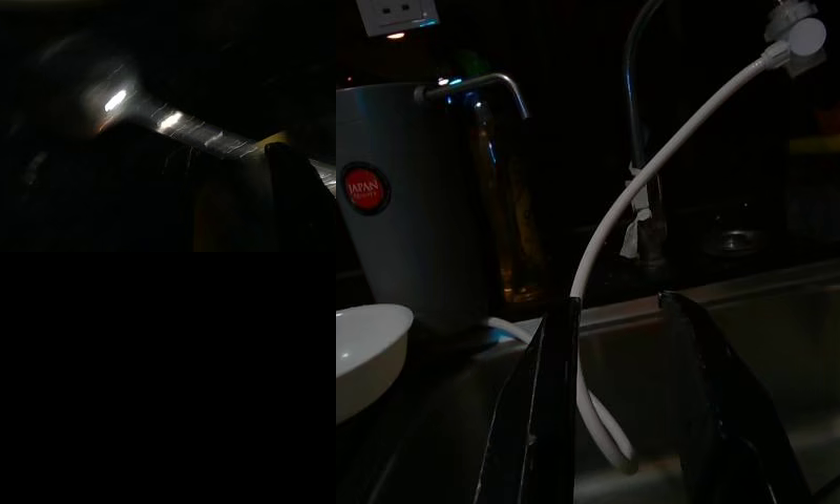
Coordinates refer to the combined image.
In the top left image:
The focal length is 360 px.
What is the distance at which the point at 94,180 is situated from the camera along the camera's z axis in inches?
5.14

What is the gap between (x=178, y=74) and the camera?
16.0cm

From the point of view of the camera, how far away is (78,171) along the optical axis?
0.439 ft

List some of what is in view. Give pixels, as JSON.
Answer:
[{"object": "spoon", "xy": [99, 97]}]

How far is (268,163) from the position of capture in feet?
0.31
